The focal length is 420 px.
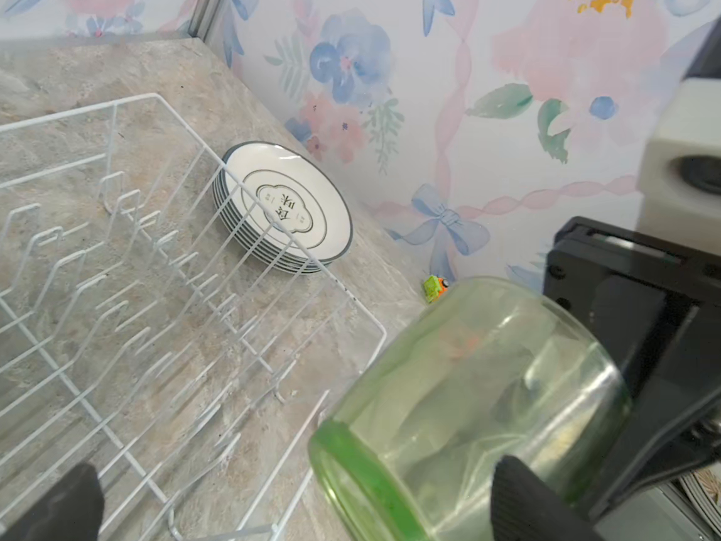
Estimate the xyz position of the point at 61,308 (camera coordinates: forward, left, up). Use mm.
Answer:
(340, 268, -33)

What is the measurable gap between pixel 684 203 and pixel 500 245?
627 millimetres

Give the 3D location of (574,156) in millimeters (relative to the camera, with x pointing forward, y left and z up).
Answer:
(660, -298, 156)

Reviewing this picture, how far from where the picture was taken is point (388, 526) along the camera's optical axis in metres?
0.124

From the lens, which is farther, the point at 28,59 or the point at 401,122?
the point at 401,122

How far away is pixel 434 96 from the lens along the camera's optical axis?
689mm

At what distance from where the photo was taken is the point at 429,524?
12.3 cm

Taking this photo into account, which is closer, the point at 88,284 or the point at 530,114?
the point at 88,284

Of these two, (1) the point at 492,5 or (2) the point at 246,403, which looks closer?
(2) the point at 246,403

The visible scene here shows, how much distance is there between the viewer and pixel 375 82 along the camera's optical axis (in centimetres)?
71.2

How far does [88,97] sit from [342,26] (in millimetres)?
419

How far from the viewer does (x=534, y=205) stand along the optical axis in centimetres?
71.0

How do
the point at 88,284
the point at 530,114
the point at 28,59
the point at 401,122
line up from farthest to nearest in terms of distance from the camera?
the point at 401,122 > the point at 530,114 > the point at 28,59 > the point at 88,284

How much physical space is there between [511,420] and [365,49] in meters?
0.675

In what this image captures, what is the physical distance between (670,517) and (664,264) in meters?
0.810

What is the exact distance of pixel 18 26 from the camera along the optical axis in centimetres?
46.9

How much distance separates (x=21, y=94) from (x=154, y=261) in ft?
0.824

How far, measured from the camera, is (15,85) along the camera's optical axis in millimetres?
424

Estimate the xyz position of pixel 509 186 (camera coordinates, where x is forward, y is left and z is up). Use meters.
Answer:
(0.710, -0.226, 0.125)

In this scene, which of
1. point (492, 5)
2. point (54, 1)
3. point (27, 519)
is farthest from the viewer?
point (492, 5)

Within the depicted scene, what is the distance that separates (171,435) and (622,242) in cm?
34.4

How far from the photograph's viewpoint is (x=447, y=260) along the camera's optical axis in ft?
2.631

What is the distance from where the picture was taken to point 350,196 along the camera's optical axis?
0.757 m
